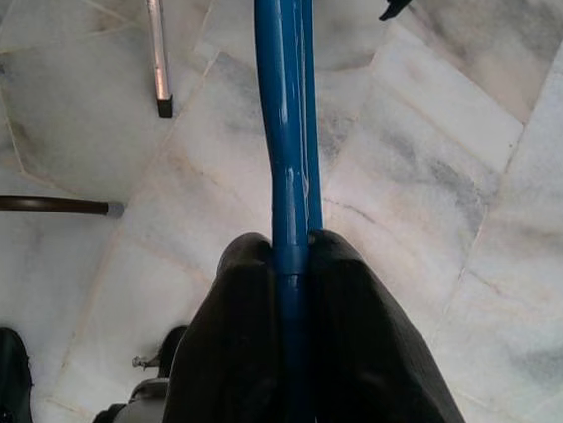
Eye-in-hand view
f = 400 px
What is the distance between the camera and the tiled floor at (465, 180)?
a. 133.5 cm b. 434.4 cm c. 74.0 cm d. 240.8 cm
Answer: c
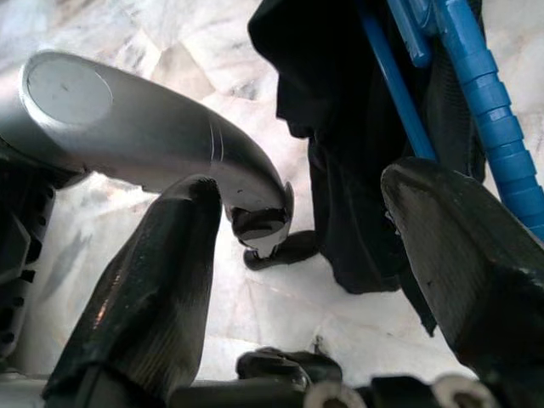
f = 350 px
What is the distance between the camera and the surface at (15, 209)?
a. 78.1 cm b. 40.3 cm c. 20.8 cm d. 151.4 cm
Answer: c
